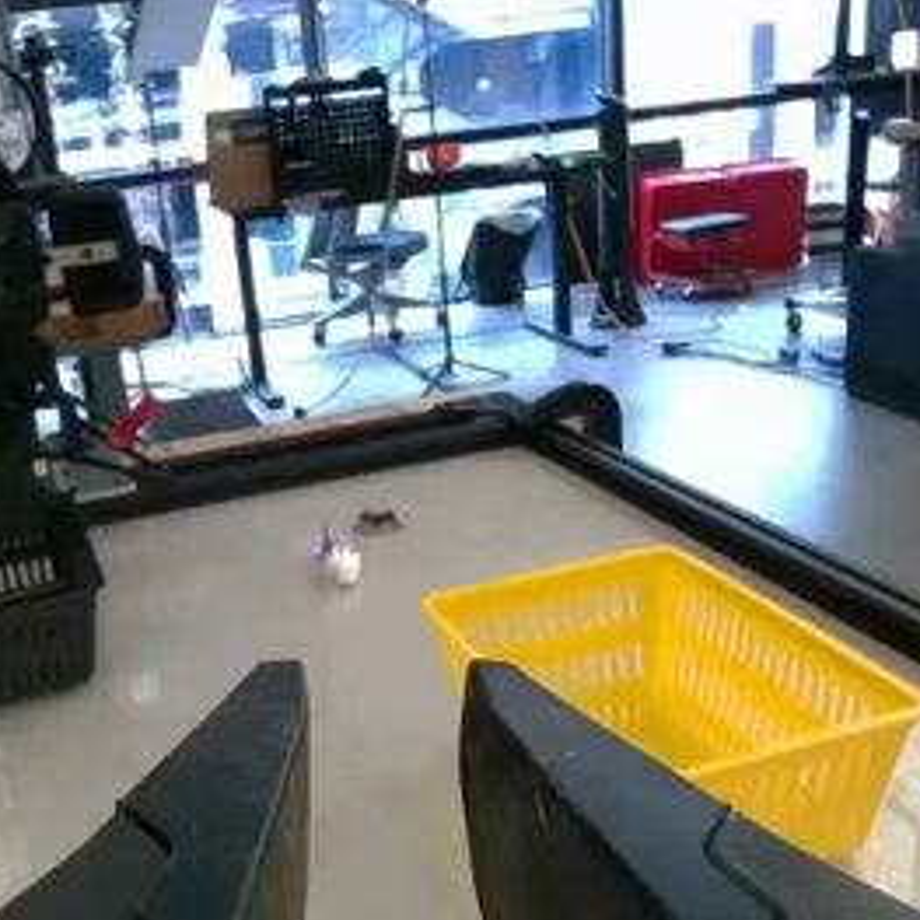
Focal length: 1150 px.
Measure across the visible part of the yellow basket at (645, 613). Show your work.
Real size ≈ 16.0 cm
Edge pixels: (485, 585), (893, 768)
Size in the image = √((893 − 485)² + (768 − 585)²) = 447 px
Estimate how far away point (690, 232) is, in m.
3.508
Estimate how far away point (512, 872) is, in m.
0.090
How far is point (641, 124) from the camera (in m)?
3.452
